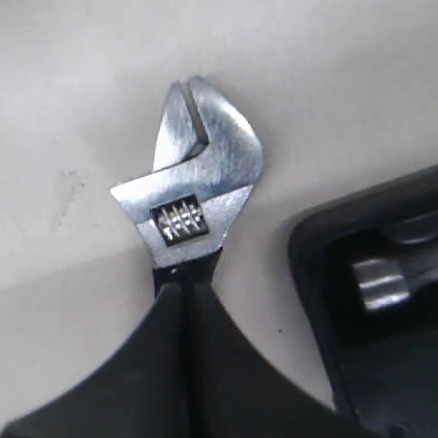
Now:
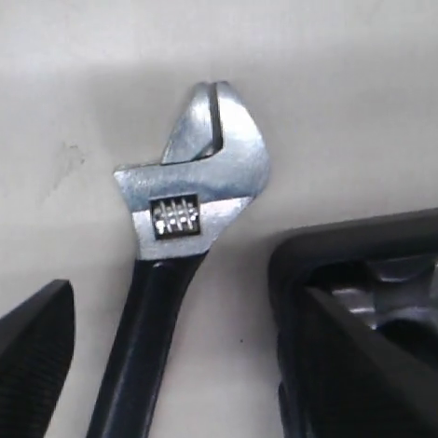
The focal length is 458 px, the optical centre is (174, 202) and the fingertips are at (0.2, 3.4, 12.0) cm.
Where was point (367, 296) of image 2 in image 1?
[392, 264]
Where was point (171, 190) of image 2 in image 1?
[168, 195]
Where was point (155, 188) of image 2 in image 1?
[153, 197]
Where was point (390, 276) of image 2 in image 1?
[412, 237]
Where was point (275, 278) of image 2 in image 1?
[294, 262]
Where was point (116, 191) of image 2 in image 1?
[118, 207]
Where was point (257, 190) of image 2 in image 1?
[255, 177]
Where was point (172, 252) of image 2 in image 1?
[186, 255]
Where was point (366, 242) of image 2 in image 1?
[380, 205]
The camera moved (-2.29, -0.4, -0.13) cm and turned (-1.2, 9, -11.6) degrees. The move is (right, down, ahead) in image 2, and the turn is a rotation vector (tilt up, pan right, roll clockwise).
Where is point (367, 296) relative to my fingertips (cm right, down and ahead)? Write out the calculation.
Match in image 1: (392, 264)
Lens distortion: small
Corrected for the turn = (392, 264) rotated by (1.2, -9, 11.6) degrees = (295, 284)
Parallax in x = 295 - 367 = -72 px
Pixels from centre = 295 - 174 = 121 px
Depth = (focal length * move right - pixels from centre * move ahead) / parallax = (458 * (-2.29) - 121 * (-0.13)) / (-72) = (-1048.82 - (-15.73)) / (-72) = -1033.09 / (-72) = 14.3 cm
Right of the camera = (x - centre x) * depth / focal length = (367 - 174) * 14.3 / 458 = 6.0 cm
Down from the camera = (y - centre y) * depth / focal length = (296 - 202) * 14.3 / 458 = 2.9 cm
Offset = (right, down, depth) - fingertips = (6.0, 2.9, 14.3) - (0.2, 3.4, 12.0) = (5.8, -0.5, 2.3) cm
Between the fingers? no
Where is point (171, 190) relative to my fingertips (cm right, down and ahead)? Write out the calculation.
Match in image 1: (168, 195)
Lens distortion: small
Corrected for the turn = (168, 195) rotated by (1.2, -9, 11.6) degrees = (98, 177)
Parallax in x = 98 - 171 = -73 px
Pixels from centre = 98 - 174 = -76 px
Depth = (focal length * move right - pixels from centre * move ahead) / parallax = (458 * (-2.29) - (-76) * (-0.13)) / (-73) = (-1048.82 - 9.88) / (-73) = -1058.7 / (-73) = 14.5 cm
Right of the camera = (x - centre x) * depth / focal length = (171 - 174) * 14.5 / 458 = -0.1 cm
Down from the camera = (y - centre y) * depth / focal length = (190 - 202) * 14.5 / 458 = -0.4 cm
Offset = (right, down, depth) - fingertips = (-0.1, -0.4, 14.5) - (0.2, 3.4, 12.0) = (-0.3, -3.8, 2.5) cm
Between the fingers? no
